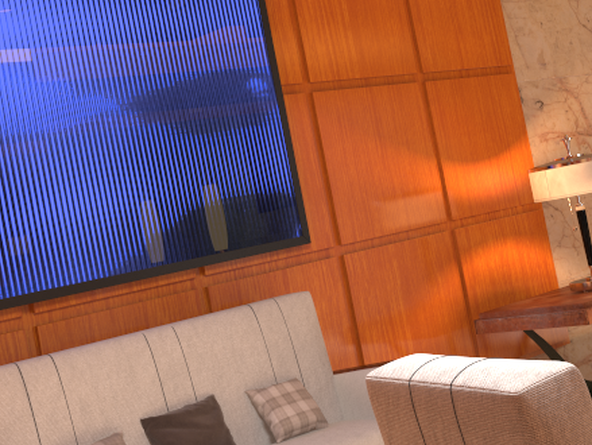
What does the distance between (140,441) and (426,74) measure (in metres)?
2.67

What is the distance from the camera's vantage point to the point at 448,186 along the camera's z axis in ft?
20.7

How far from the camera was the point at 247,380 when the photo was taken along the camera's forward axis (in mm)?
4956

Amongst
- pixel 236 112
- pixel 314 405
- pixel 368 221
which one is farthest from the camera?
pixel 368 221

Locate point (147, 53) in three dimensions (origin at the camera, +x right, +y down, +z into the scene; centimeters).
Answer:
(-63, -72, 516)

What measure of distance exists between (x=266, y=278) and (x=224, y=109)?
2.57 ft

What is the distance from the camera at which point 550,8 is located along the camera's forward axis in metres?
7.15

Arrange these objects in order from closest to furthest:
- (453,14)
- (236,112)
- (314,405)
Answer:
(314,405) < (236,112) < (453,14)

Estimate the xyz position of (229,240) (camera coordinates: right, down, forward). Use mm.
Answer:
(-284, 76, 5312)

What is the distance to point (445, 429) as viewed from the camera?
6.17 feet

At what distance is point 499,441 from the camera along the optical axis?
172 cm

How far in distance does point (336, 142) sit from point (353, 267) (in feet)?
2.02

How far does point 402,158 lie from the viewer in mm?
6115

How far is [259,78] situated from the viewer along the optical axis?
552 cm

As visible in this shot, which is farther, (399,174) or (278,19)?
(399,174)

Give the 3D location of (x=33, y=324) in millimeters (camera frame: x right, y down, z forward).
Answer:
(-999, 383, 4780)

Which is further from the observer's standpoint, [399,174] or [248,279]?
[399,174]

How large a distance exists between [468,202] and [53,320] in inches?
97.2

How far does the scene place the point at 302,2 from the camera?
5.81 meters

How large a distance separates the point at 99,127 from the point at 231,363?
1.10m

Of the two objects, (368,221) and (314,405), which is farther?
(368,221)

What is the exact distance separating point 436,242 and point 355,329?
0.72m

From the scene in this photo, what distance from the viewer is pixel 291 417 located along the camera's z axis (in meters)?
4.85
